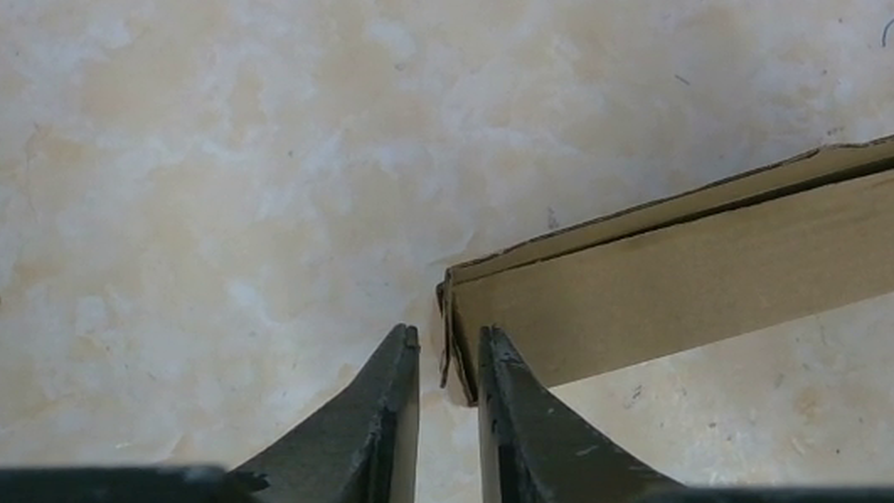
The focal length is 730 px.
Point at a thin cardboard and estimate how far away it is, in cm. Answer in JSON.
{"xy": [884, 214], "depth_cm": 17.9}
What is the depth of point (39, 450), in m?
0.293
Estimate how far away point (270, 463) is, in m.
0.081
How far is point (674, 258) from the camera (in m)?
0.176
